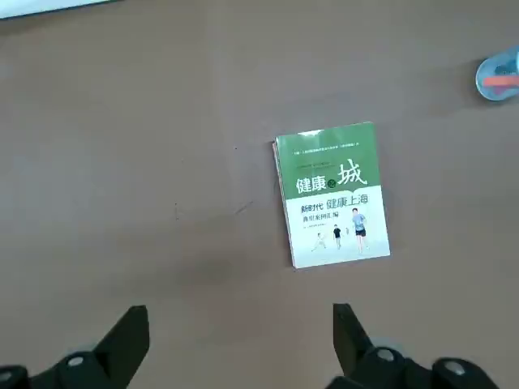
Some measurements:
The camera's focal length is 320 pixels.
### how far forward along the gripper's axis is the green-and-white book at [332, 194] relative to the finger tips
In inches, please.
16.0 inches

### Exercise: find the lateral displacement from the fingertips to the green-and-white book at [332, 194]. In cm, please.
Right: 13.6 centimetres

